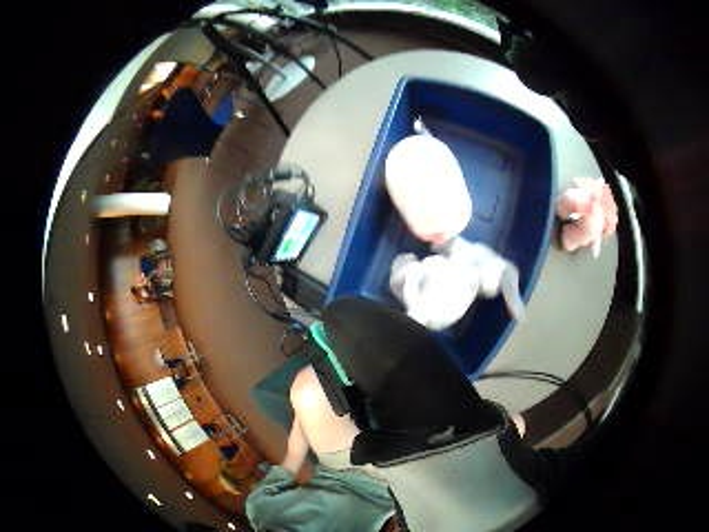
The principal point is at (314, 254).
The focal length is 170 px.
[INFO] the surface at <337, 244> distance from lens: 14.1 inches.
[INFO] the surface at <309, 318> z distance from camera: 15.5 inches.
